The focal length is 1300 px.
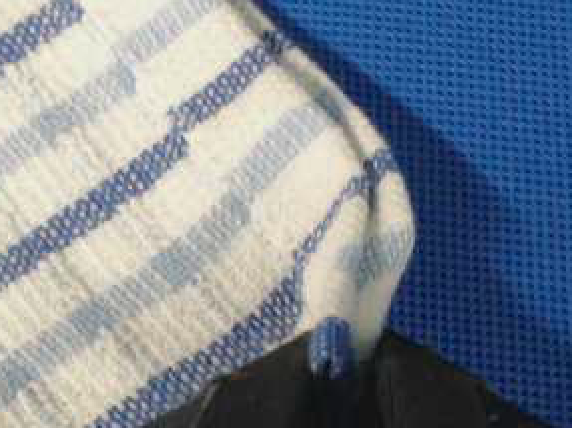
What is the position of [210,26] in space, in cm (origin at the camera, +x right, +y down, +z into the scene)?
(-1.0, -2.6, 18.4)

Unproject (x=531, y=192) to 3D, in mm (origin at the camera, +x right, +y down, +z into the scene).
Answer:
(32, -3, 170)

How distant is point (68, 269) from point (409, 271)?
46 millimetres

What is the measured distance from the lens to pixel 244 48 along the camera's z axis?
182 millimetres

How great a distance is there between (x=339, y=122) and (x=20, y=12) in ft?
0.156

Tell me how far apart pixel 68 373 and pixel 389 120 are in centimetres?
5.5

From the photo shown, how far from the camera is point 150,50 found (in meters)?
0.184

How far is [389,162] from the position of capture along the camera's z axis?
0.174m

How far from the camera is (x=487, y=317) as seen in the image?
6.50 inches

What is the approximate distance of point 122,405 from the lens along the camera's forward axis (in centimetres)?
17.2

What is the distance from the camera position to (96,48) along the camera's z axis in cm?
18.5

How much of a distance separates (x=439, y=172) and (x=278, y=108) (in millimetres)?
24

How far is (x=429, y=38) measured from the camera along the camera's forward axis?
0.178m

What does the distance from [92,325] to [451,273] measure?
48 mm

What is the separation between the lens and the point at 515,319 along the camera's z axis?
165 millimetres

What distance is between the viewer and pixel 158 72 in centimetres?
18.4

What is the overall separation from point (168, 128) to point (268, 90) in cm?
1.5

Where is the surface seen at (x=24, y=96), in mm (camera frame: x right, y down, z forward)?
(-36, -16, 183)
